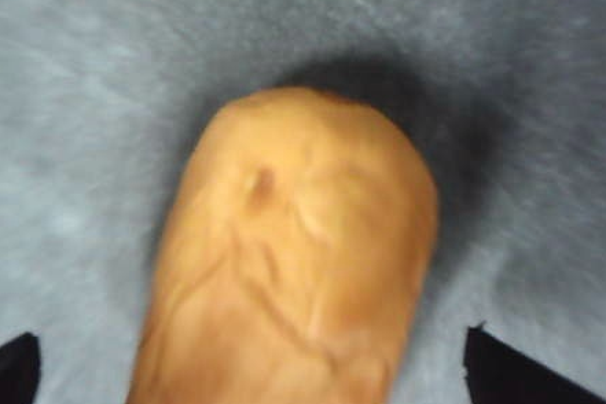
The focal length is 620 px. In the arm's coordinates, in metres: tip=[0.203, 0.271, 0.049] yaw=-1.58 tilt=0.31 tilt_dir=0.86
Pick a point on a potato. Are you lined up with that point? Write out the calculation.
Potato: at (281, 329)
Spot straight below the gripper: (255, 351)
Error right in the image: about 0.009 m
Error up in the image: about 0.014 m
Image right, in the arm's axes = (cos(yaw), sin(yaw)) = (cos(-1.58), sin(-1.58)) = (-0.009, -1.000)
Image up, in the arm's axes = (-sin(yaw), cos(yaw)) = (1.000, -0.009)
Move = error right * image right + error up * image up = 0.009 * (-0.009, -1.000) + 0.014 * (1.000, -0.009) = (0.014, -0.009) m
Target = tip + move = (0.203, 0.271) + (0.014, -0.009) = (0.217, 0.262) m
Distance to move = sqrt(0.014^2 + (-0.009)^2) = 0.017 m
Lined up (within 0.02 m)? 0.017 < 0.02, so yes
